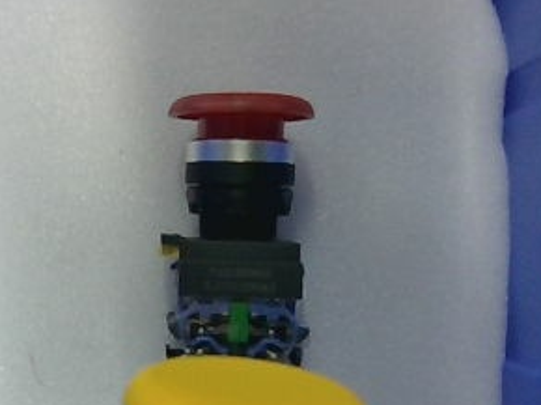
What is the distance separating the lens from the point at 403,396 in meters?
0.259

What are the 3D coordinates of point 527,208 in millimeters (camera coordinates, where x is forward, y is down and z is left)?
(253, 2, -70)

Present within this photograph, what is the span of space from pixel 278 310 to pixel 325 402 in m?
0.091

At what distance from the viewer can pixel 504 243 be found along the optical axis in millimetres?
263

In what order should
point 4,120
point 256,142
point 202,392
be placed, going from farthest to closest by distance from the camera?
1. point 4,120
2. point 256,142
3. point 202,392

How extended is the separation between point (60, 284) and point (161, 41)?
0.252 feet

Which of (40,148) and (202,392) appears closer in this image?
(202,392)

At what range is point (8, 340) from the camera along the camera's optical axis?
246 millimetres

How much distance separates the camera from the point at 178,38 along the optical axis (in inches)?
10.10

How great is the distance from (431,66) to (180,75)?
7.3 cm

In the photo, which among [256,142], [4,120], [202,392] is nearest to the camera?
[202,392]

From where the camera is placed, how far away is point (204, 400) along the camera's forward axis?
0.434 feet

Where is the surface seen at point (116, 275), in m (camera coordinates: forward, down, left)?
(0.251, 0.021, 0.045)

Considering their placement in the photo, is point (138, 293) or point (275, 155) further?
point (138, 293)

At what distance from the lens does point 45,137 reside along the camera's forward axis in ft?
0.820

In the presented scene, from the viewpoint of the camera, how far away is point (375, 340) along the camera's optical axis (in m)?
0.259

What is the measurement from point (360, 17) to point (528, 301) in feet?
0.307

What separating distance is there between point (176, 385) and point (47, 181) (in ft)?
0.421

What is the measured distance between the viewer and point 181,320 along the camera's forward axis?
227 mm

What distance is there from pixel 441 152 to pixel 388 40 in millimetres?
36

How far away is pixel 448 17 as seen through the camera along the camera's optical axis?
10.41 inches

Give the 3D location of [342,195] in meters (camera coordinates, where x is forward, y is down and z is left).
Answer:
(0.260, -0.002, -0.021)
